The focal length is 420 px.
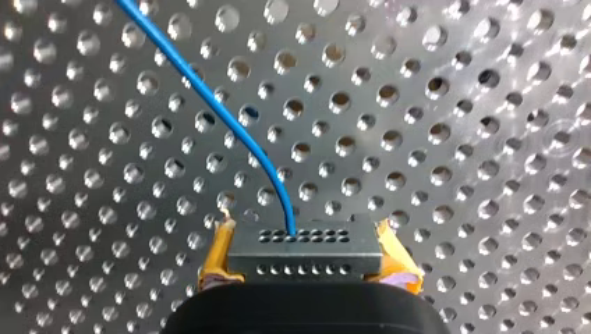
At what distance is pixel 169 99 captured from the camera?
184 millimetres

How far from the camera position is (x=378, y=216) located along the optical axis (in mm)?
200

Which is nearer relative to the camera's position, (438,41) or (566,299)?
(438,41)

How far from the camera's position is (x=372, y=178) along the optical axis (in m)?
0.193

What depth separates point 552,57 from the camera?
168 mm

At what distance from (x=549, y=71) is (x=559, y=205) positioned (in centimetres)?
6.2

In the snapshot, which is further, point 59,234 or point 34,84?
point 59,234

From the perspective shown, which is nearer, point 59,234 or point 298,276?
point 298,276

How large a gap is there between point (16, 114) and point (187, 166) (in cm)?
8.0

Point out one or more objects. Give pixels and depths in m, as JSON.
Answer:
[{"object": "connector", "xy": [304, 269], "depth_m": 0.113}]

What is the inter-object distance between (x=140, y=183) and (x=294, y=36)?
10.0cm

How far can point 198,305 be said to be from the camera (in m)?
0.081

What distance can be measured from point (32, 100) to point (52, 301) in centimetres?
11.5

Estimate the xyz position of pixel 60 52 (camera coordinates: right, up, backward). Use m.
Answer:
(-0.100, 0.054, -0.178)

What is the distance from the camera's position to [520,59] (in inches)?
6.65

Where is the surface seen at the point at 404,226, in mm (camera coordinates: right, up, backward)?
(52, -23, -201)

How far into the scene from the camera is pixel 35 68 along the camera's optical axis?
7.16 inches

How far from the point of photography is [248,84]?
179 mm
